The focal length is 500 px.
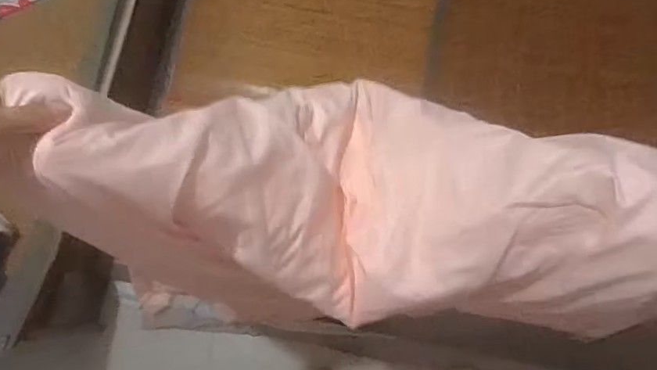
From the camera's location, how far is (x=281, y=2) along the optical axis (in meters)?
1.48

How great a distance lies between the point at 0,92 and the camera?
1.068ft

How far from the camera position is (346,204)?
23.19 inches

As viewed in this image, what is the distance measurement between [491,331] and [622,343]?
275mm

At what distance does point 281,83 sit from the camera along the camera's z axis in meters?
1.49

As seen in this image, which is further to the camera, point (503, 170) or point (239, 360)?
point (239, 360)

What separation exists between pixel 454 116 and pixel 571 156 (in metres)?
0.18

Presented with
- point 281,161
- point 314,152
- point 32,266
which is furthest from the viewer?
point 32,266

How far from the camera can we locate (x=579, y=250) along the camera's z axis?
462 mm

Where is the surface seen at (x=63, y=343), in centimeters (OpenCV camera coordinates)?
(-66.3, 39.5, 120.8)

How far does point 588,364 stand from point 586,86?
28.80 inches

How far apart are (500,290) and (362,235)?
157 millimetres

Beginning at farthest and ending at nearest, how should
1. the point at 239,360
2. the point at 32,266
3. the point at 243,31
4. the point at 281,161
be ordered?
the point at 243,31 → the point at 239,360 → the point at 32,266 → the point at 281,161

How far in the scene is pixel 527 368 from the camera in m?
1.20

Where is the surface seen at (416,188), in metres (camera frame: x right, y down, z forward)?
(0.095, 0.005, 0.551)

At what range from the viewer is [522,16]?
4.973 ft

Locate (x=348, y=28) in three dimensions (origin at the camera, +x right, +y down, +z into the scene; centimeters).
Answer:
(5.7, -46.1, 150.7)

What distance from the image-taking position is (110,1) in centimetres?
106.9

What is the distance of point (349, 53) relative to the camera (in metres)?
1.52

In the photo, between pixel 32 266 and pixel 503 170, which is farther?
pixel 32 266

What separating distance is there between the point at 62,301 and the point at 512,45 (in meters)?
1.42

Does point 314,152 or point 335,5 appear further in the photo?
point 335,5

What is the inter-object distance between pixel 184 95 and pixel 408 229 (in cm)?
101.8
